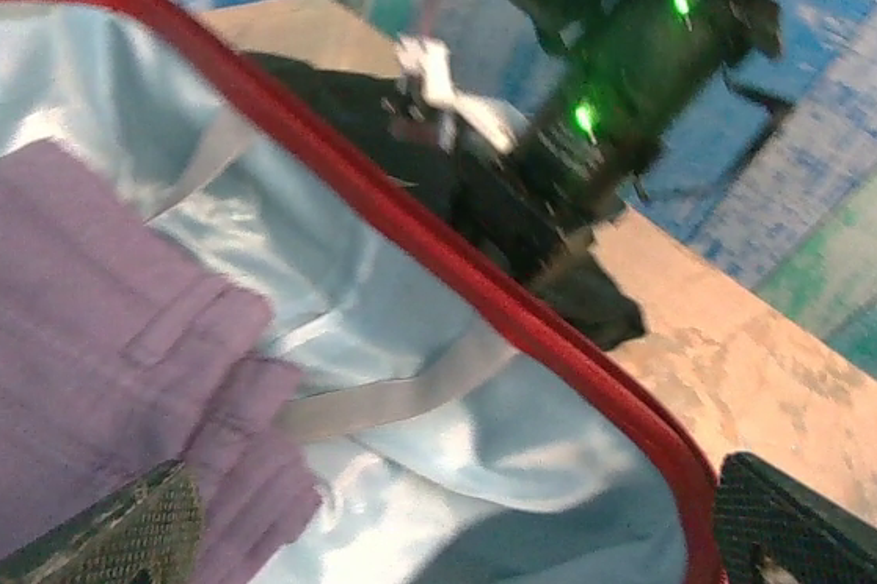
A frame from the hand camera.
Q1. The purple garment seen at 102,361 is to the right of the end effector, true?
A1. No

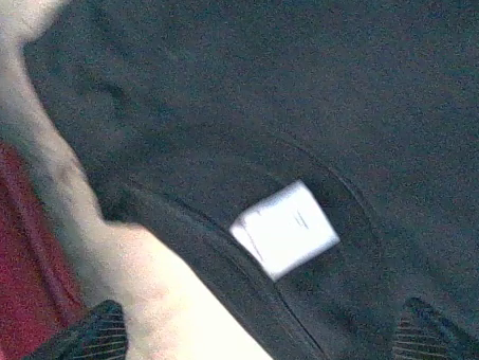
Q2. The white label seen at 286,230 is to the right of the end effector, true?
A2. Yes

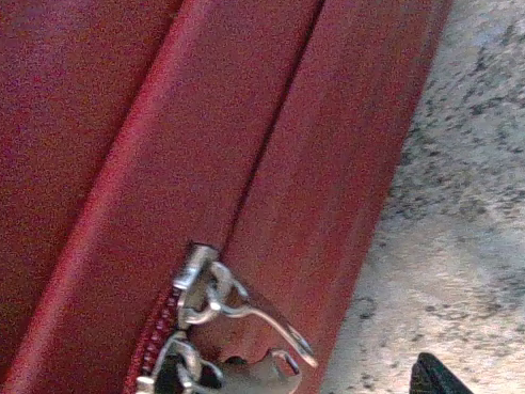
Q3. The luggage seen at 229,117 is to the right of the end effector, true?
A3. No

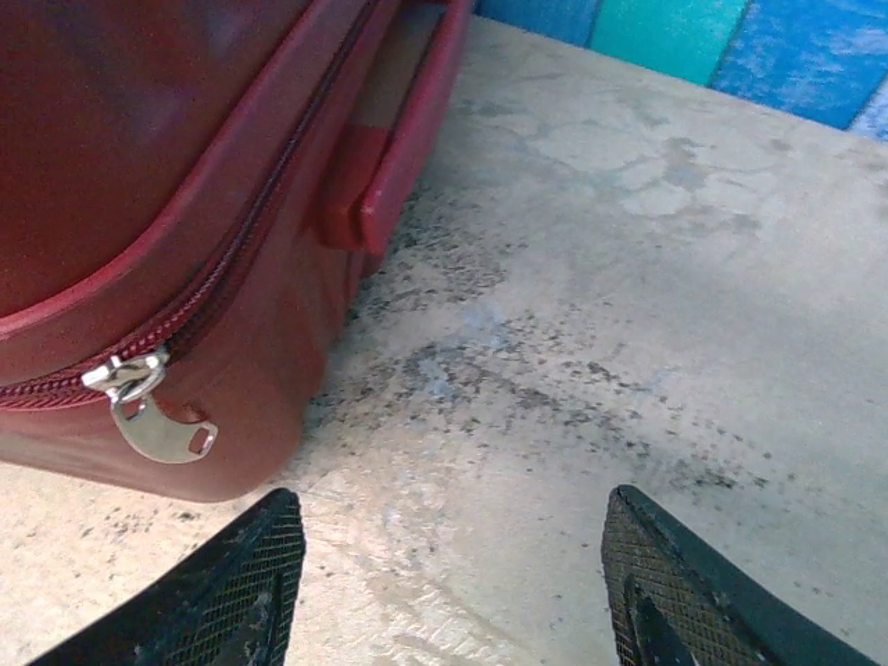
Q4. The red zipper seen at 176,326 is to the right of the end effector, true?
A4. No

